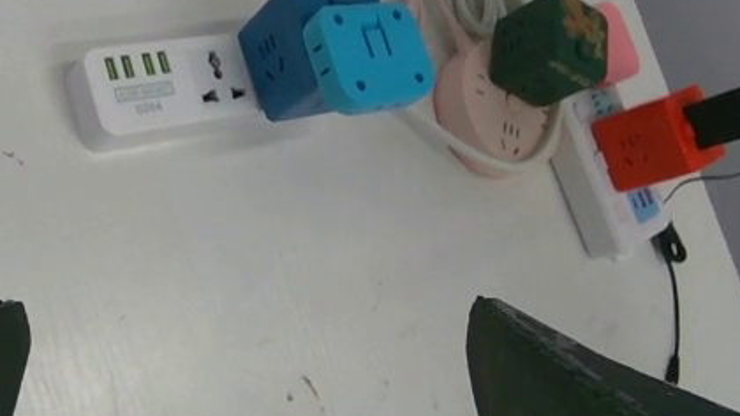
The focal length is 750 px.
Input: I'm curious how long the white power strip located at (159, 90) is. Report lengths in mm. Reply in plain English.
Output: Best guess, 107 mm.
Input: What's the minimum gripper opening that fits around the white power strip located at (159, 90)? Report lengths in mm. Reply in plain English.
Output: It measures about 58 mm.
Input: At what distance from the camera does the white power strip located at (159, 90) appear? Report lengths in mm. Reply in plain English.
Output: Close to 421 mm.
